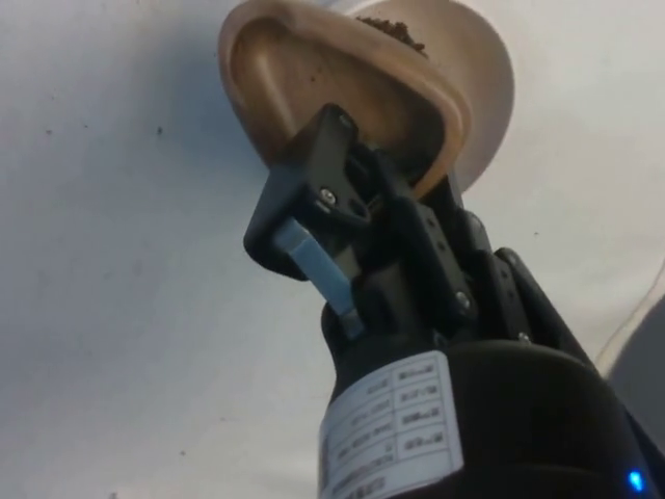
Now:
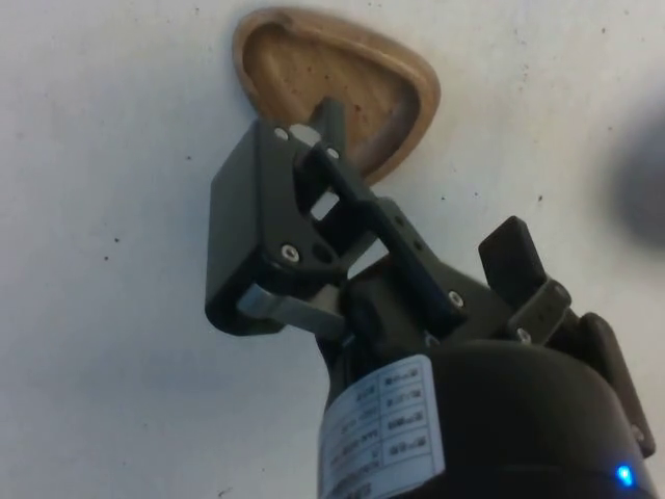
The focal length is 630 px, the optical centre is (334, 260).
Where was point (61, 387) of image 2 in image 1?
out of view
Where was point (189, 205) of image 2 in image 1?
out of view
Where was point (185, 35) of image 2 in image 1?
out of view
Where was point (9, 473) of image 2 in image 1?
out of view
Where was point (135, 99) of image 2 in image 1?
out of view
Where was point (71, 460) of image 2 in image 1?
out of view
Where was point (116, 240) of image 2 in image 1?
out of view
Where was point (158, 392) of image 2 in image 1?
out of view
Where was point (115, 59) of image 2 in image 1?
out of view
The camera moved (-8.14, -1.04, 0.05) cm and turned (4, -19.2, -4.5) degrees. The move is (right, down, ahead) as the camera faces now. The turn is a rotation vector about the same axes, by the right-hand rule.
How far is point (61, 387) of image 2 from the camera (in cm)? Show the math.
Same point in image 1: out of view, so can't triangulate
Estimated depth ≈ 43.1 cm
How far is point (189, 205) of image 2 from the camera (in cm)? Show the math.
Same point in image 1: out of view, so can't triangulate
Estimated depth ≈ 34.6 cm
